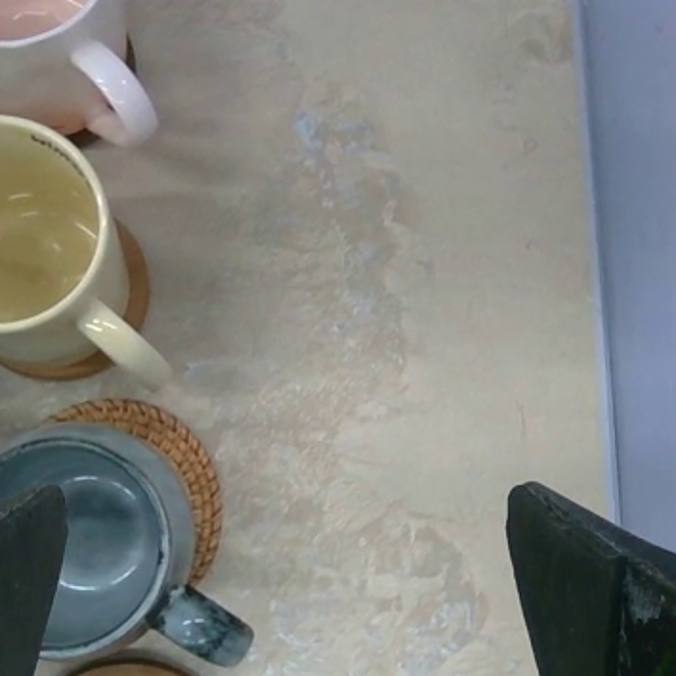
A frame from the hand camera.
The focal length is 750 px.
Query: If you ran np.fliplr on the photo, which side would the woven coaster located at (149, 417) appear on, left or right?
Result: right
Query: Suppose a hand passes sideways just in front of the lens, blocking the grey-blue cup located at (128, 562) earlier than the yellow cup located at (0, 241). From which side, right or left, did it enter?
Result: right
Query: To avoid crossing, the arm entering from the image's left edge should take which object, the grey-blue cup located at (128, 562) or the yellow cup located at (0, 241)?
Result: the yellow cup
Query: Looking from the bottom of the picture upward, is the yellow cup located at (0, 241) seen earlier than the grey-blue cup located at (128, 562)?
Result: no
